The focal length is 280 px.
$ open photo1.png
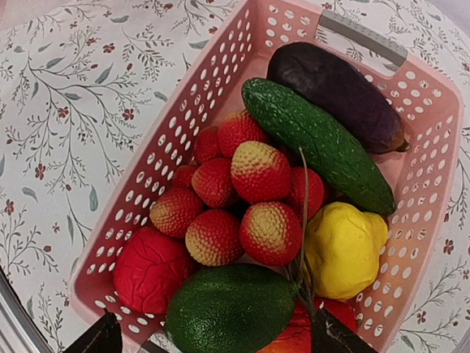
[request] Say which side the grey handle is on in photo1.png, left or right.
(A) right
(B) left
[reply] (A) right
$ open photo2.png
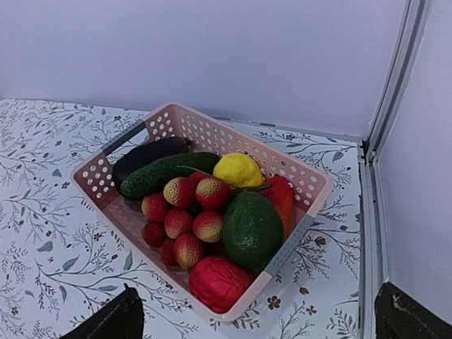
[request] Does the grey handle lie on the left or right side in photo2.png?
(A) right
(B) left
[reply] (B) left
